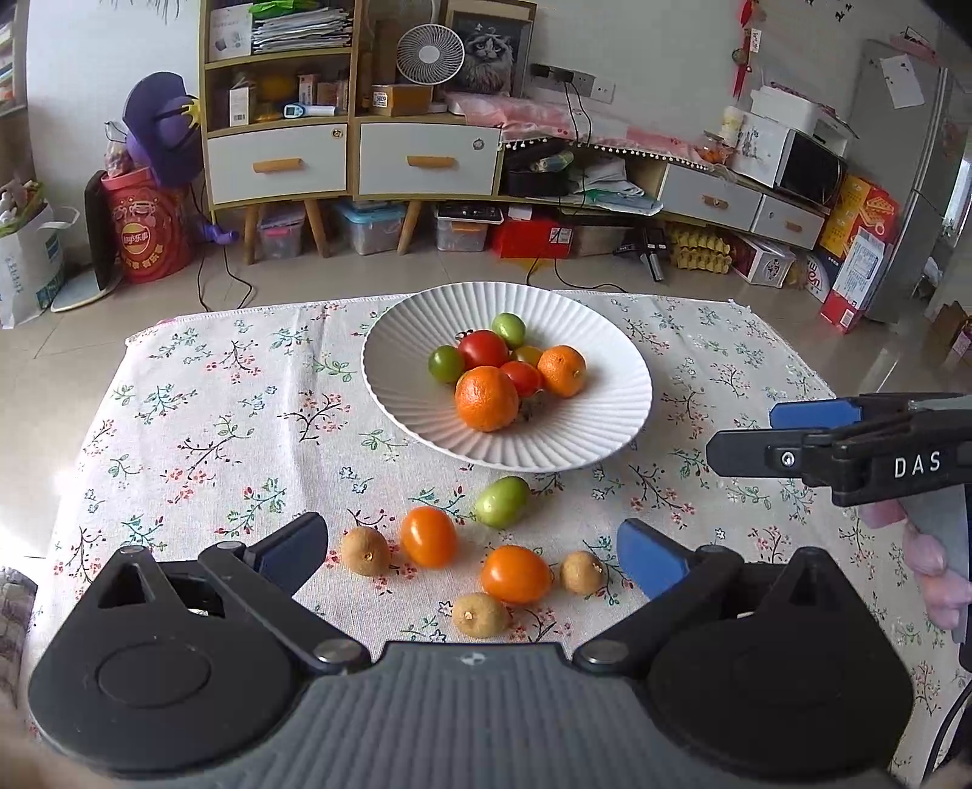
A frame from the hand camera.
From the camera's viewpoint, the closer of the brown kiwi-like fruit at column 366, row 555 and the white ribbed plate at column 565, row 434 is the brown kiwi-like fruit.
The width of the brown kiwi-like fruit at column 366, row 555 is 1.1 inches.
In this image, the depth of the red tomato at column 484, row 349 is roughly 12.9 inches.
